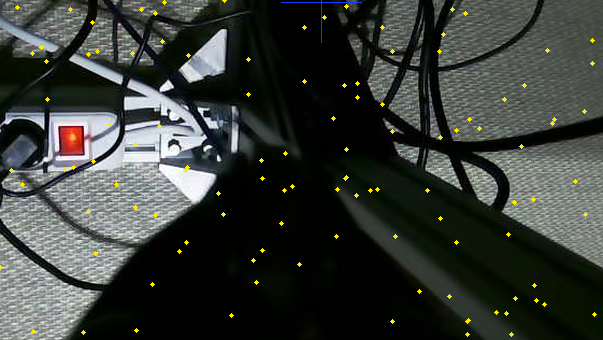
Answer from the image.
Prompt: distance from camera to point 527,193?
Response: 77.2 cm

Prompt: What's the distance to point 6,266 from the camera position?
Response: 54.5 cm

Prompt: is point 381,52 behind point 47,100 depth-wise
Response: Yes

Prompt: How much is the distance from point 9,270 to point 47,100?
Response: 19.7 cm

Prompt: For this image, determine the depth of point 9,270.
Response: 54.7 cm

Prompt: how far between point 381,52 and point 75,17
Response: 30.0 cm

